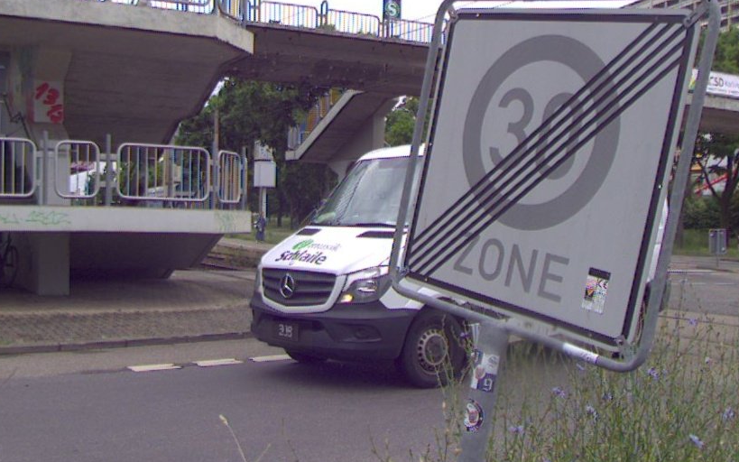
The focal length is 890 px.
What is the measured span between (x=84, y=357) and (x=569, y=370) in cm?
480

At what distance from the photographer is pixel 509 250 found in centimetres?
249

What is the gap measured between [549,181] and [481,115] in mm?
307

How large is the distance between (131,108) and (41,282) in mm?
4571

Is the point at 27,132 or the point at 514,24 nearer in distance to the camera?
the point at 514,24

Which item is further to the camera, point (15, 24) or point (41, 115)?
point (41, 115)

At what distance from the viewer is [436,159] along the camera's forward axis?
106 inches

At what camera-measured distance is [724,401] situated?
7484 millimetres

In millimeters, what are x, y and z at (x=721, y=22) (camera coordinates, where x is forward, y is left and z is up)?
(2234, -849, 489)

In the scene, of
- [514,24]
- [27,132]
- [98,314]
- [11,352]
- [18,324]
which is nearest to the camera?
[514,24]

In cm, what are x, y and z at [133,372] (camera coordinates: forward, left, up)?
(811, 219, -126)

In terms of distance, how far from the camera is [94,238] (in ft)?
50.3

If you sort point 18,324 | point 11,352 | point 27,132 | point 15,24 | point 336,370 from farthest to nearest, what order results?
point 27,132 > point 15,24 > point 18,324 > point 11,352 > point 336,370

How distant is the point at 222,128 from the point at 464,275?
184 feet

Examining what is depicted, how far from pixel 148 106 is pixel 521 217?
15.3m

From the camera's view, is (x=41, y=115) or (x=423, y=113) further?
(x=41, y=115)

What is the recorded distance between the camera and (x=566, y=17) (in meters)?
2.41

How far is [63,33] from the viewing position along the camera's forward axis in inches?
531

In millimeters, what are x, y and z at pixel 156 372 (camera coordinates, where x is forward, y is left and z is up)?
(8111, 1978, -1259)

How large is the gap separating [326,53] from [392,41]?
1.95 meters

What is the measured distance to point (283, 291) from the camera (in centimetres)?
859

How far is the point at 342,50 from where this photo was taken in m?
24.4

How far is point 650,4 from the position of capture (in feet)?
7.33
